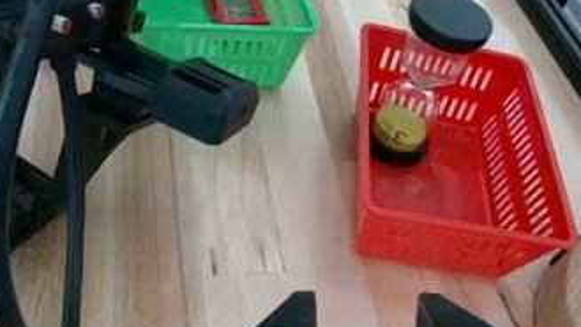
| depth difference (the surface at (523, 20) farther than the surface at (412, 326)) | 23.3 centimeters. |
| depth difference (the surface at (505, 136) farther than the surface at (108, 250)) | 7.7 centimeters. |
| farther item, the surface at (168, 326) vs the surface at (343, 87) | The surface at (343, 87). |
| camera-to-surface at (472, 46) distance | 30.3 centimeters. |
